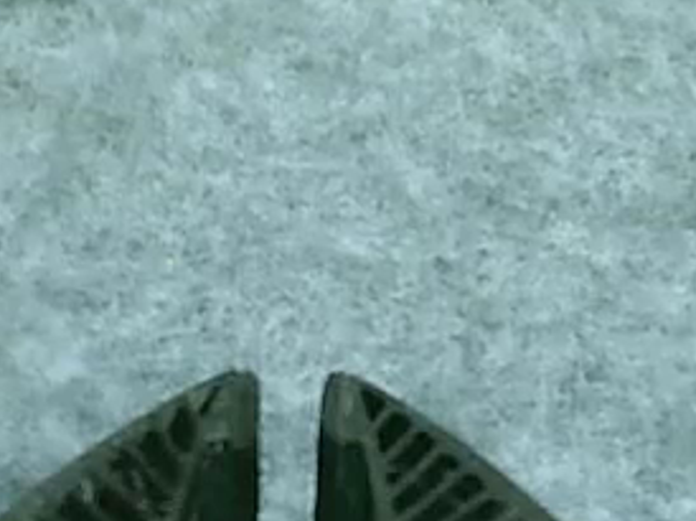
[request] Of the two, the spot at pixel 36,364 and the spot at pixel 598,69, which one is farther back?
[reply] the spot at pixel 598,69
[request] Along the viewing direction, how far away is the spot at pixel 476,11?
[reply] about 164 millimeters
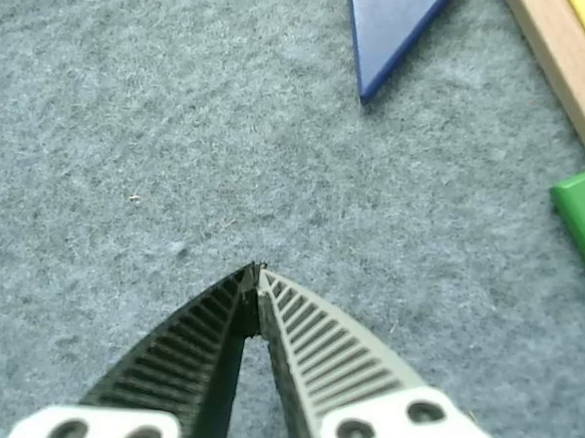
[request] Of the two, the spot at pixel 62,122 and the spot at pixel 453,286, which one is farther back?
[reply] the spot at pixel 62,122
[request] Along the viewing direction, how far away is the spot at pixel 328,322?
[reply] about 100 millimeters
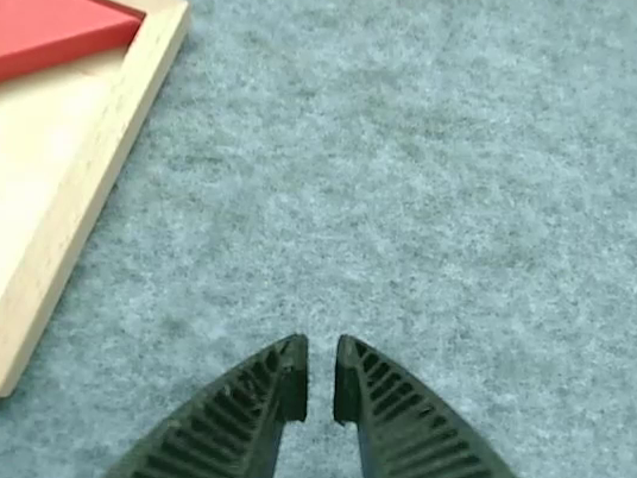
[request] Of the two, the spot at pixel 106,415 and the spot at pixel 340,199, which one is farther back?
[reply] the spot at pixel 340,199
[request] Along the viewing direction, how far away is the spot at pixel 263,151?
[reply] about 160 millimeters
